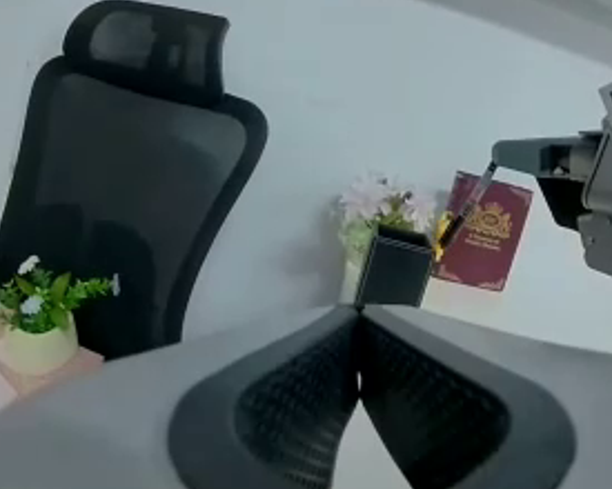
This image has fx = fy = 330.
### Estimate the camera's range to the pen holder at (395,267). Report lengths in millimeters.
438 millimeters.

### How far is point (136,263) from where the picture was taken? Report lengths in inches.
22.8 inches.

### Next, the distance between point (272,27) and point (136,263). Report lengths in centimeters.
53.9 centimeters.

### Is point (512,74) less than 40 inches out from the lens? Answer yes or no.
Yes.

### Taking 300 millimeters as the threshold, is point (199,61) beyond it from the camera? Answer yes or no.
Yes.

